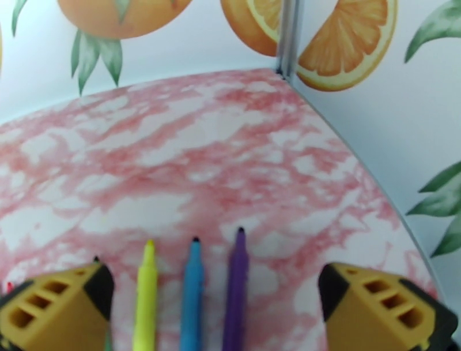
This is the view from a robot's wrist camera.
Check: the blue pen at (191, 314) lies to the left of the end effector? Return a boolean.
Answer:
true
In which direction and by how much should the end effector translate sideways to align with the yellow pen at (144, 323), in cm?
Answer:
left: 5.2cm
After a 3.1cm push forward along its pointing axis, is the end effector still shy of the blue pen at (191, 314)? Return a boolean.
Answer:
false
From the wrist camera's point of view, how high or low is the yellow pen at (144, 323) relative to the gripper's aim, in cm?
Answer:
down: 7.1cm
